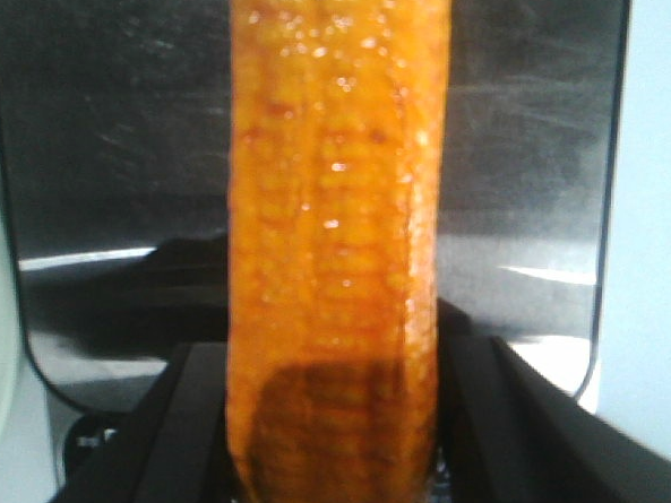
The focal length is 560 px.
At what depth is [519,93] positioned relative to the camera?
0.118m

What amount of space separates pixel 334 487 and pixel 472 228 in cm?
6.2

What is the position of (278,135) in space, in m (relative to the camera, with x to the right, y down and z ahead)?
(-0.009, -0.018, 0.087)

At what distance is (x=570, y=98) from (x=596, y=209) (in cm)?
2.5

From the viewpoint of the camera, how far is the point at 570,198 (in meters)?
0.122

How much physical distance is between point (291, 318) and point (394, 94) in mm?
39

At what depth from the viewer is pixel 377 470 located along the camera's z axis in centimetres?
9.3

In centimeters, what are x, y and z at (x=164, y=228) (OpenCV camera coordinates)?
(-4.0, -0.5, 13.0)

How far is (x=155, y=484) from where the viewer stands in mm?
78

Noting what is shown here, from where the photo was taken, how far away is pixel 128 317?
136mm

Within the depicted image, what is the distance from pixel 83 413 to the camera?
143 millimetres

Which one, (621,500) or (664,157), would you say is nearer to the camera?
(621,500)

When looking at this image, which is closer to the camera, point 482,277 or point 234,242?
point 234,242

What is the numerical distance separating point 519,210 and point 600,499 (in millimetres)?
65

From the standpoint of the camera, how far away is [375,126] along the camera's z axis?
8.6cm

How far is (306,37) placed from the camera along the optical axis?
0.085m

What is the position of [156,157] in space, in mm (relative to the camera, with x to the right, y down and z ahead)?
(-41, -22, 127)

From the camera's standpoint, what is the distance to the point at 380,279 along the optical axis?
8.9cm

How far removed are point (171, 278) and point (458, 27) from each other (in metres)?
0.086

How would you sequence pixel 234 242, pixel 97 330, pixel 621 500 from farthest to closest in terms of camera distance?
pixel 97 330 > pixel 234 242 > pixel 621 500

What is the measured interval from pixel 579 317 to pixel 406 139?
0.067 metres

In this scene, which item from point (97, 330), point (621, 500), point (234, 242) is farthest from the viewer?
point (97, 330)
